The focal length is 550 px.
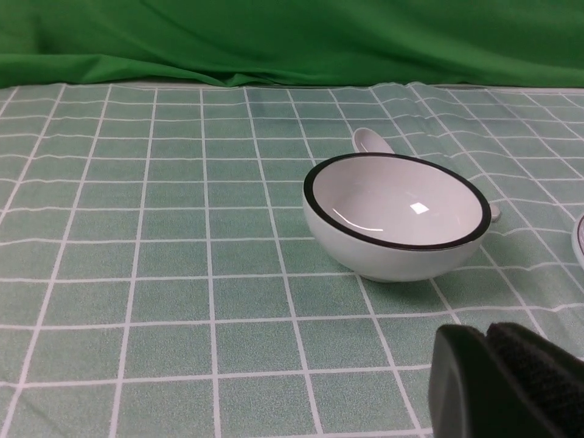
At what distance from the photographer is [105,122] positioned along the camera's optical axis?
1.653 ft

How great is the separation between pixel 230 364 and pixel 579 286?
233mm

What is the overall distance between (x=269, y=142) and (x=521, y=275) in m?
0.241

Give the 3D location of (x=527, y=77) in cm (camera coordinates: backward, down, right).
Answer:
(-66.9, -16.7, 27.7)

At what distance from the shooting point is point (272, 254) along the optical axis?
1.203 feet

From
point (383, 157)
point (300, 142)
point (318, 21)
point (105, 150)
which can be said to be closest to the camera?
point (383, 157)

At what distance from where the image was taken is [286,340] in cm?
30.3

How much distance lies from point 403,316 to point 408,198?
8.7cm

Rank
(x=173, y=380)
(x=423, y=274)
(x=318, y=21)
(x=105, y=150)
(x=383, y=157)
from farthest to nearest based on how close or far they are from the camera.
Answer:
1. (x=318, y=21)
2. (x=105, y=150)
3. (x=383, y=157)
4. (x=423, y=274)
5. (x=173, y=380)

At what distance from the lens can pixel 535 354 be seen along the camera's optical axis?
0.330ft

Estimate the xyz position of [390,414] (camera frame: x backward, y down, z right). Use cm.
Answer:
(-26.9, 9.5, 4.8)

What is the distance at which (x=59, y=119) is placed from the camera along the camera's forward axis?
0.499 metres

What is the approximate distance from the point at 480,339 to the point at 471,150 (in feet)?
1.419

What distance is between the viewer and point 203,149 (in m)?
0.480

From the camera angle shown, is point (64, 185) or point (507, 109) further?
point (507, 109)

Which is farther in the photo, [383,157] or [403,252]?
[383,157]

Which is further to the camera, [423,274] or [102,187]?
[102,187]

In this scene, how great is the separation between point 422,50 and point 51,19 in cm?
39.9

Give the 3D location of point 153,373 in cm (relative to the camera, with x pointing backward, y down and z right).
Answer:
(-27.5, 7.8, -7.0)

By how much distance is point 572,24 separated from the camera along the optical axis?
654mm

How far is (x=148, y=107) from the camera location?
541mm

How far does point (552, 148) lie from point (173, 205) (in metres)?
0.367

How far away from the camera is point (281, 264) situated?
358 mm
